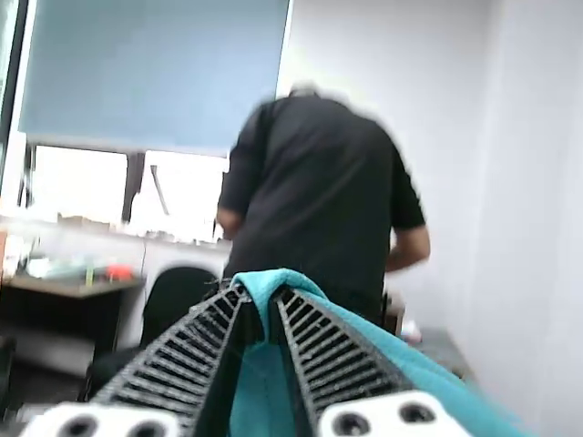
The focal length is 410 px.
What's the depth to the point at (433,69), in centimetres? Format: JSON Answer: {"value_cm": 136.8}
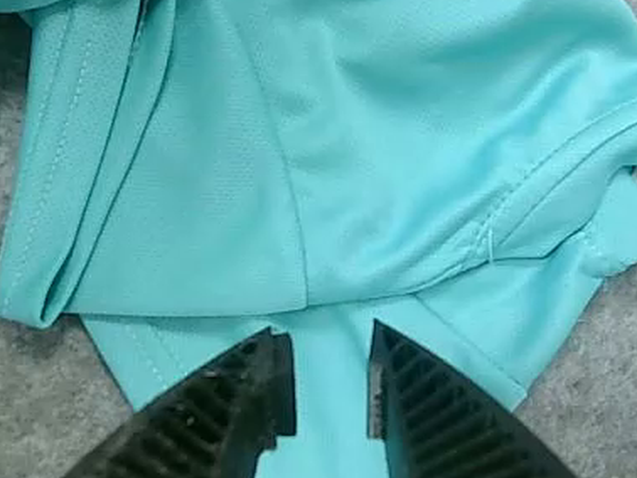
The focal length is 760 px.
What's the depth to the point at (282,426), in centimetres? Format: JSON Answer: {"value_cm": 12.7}
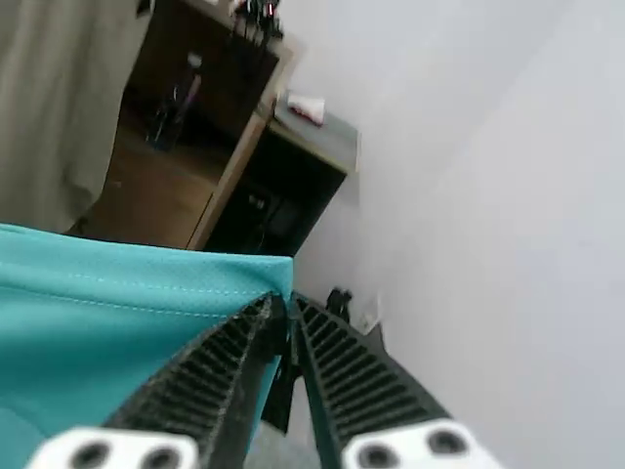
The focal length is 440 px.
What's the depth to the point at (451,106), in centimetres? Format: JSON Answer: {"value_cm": 130.3}
